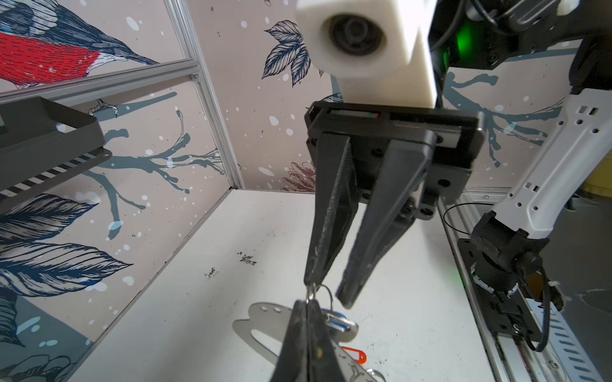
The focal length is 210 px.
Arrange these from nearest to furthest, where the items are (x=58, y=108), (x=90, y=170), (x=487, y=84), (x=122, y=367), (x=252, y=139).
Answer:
(x=58, y=108) < (x=122, y=367) < (x=90, y=170) < (x=487, y=84) < (x=252, y=139)

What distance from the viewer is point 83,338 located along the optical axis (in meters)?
0.449

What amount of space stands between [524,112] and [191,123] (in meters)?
0.916

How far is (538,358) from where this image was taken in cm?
33.2

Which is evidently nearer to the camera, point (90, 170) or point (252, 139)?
point (90, 170)

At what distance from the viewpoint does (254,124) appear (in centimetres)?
74.1

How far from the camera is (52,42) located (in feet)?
1.297

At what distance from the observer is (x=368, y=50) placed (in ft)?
0.262

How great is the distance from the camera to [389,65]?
0.266 ft

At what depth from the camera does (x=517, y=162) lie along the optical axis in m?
0.591

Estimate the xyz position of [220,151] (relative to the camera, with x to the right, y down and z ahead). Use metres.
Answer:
(-0.321, -0.125, 0.818)

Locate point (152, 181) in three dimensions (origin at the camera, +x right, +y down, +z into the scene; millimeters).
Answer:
(-414, -13, 586)

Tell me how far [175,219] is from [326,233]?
0.677 m

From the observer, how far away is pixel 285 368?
2.41 inches

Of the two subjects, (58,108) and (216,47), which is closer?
(58,108)

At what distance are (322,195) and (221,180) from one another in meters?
0.790

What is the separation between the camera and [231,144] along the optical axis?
32.08 inches

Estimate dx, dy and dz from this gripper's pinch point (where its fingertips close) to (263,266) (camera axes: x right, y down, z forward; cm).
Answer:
(-10.2, 13.7, 44.5)

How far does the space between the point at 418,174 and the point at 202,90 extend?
2.529 feet

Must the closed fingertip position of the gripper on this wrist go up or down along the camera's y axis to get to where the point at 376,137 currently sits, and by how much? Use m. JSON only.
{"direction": "up", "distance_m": 0.076}

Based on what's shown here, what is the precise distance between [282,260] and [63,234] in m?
0.444

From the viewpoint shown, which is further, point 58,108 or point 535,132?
point 535,132

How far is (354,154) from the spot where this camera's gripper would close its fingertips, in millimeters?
85

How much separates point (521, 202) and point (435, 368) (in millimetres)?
276

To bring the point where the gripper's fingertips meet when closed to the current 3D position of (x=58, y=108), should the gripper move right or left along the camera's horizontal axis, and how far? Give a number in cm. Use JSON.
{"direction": "left", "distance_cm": 39.4}

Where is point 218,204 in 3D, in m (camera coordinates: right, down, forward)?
(-0.324, 0.063, 0.807)

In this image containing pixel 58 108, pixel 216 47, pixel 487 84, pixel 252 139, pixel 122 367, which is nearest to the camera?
pixel 58 108
